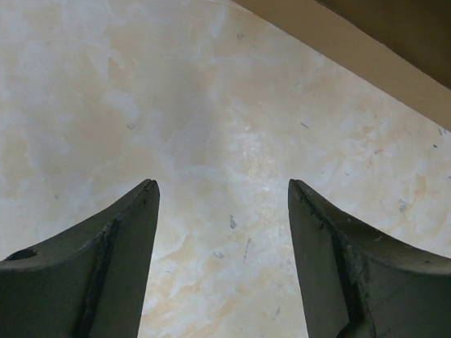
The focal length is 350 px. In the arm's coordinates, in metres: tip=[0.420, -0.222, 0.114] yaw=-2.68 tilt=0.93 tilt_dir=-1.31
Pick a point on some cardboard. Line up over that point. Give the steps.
Cardboard: pixel (435, 19)
Spot straight below the gripper: (185, 176)
Offset right in the picture: about 0.219 m
Offset up in the picture: about 0.135 m
Picture right, in the arm's axes = (cos(yaw), sin(yaw)) = (cos(-2.68), sin(-2.68)) = (-0.895, -0.445)
Picture up, in the arm's axes = (-sin(yaw), cos(yaw)) = (0.445, -0.895)
Move = offset right * picture right + offset up * picture up = 0.219 * (-0.895, -0.445) + 0.135 * (0.445, -0.895) = (-0.136, -0.218) m
Goal = tip + move = (0.420, -0.222) + (-0.136, -0.218) = (0.284, -0.440) m
Length of the move = sqrt((-0.136)^2 + (-0.218)^2) = 0.257 m
Already lined up (within 0.02 m)? 0.257 >= 0.02, so no
